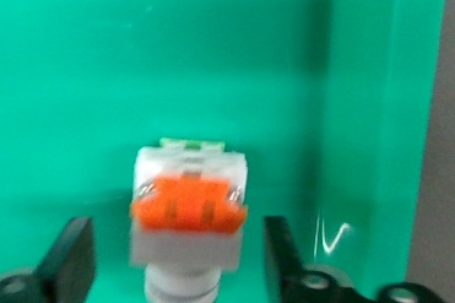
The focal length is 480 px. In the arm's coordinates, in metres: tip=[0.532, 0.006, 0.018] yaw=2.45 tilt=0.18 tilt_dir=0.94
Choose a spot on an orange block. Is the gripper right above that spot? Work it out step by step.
Orange block: pixel (188, 225)
Where the gripper would land: (178, 261)
Gap right in the image ~ 0.005 m
Gap up in the image ~ 0.018 m
Image right, in the arm's axes = (cos(yaw), sin(yaw)) = (cos(2.45), sin(2.45)) = (-0.770, 0.638)
Image up, in the arm's axes = (-sin(yaw), cos(yaw)) = (-0.638, -0.770)
Move = gap right * image right + gap up * image up = 0.005 * (-0.770, 0.638) + 0.018 * (-0.638, -0.770) = (-0.015, -0.011) m
Goal = tip + move = (0.532, 0.006) + (-0.015, -0.011) = (0.517, -0.005) m
Distance to move = sqrt((-0.015)**2 + (-0.011)**2) = 0.019 m
Lined up (within 0.02 m)? 0.019 < 0.02, so yes
